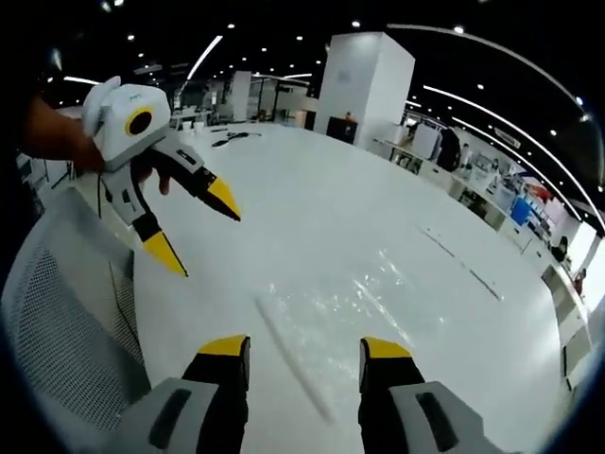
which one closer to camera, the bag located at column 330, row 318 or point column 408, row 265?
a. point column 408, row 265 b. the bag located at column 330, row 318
b
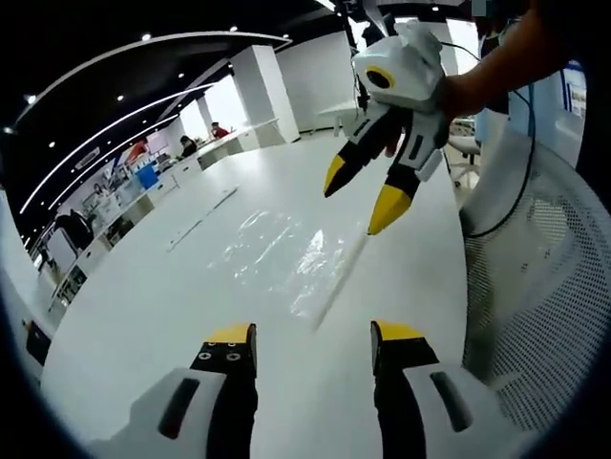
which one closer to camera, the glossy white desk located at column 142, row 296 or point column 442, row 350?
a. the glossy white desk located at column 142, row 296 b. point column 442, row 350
b
